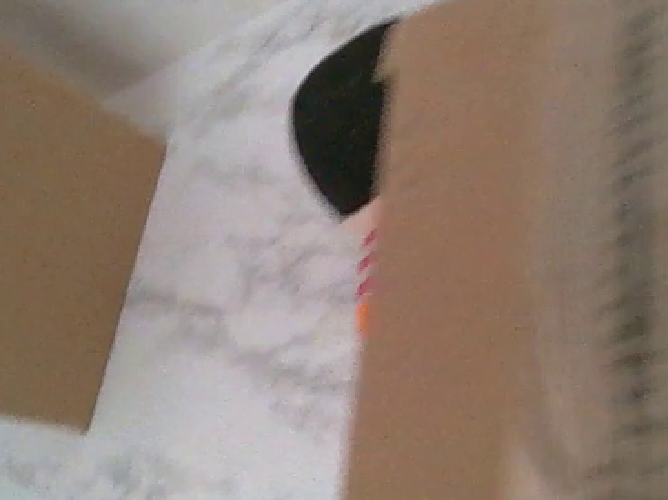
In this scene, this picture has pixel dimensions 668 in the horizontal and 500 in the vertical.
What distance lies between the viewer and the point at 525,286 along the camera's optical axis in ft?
0.539

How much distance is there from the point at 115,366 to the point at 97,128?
173 mm

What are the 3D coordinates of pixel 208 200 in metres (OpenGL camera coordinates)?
(-0.090, 0.035, -0.509)

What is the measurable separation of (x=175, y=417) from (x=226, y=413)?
0.046m

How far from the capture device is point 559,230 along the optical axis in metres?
0.164

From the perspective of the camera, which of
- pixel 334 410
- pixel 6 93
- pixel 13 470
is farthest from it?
pixel 13 470

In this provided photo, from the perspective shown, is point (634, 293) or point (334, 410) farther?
point (334, 410)

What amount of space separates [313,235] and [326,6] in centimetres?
17.3

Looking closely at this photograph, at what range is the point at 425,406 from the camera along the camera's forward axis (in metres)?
0.170

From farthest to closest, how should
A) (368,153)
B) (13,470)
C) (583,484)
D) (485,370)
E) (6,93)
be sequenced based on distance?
(13,470)
(6,93)
(368,153)
(485,370)
(583,484)

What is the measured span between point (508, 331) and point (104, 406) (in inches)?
16.09

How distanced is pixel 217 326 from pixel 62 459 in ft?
0.562

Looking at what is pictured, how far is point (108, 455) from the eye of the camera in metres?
0.484

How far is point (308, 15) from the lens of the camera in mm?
511

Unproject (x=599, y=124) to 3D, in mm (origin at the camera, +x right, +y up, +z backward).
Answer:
(60, 28, -166)

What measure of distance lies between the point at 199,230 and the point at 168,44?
0.175 metres

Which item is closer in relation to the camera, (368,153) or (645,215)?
(645,215)

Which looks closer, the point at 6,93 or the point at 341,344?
the point at 341,344

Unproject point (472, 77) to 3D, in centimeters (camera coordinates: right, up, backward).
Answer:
(3.6, 4.6, -19.3)

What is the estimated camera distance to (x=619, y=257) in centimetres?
15.3

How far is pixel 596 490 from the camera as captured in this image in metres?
0.140

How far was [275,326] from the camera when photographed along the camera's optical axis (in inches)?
16.95

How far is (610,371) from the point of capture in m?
0.146
